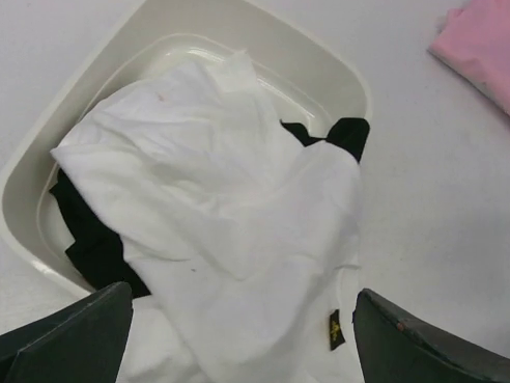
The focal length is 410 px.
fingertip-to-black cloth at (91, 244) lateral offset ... Left: 15.3 cm
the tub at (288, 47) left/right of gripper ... Right
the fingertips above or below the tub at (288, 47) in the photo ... Below
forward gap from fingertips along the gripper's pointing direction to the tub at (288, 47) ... 40.8 cm
